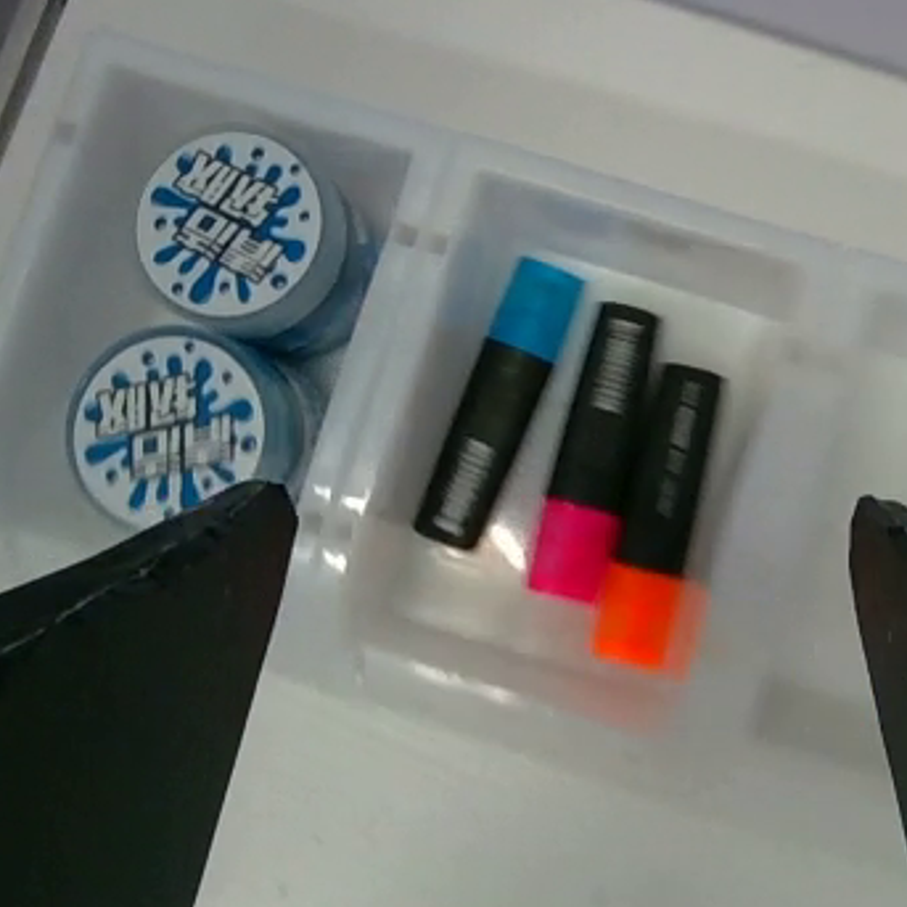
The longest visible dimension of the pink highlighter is 10cm.
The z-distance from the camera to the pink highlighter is 36cm.
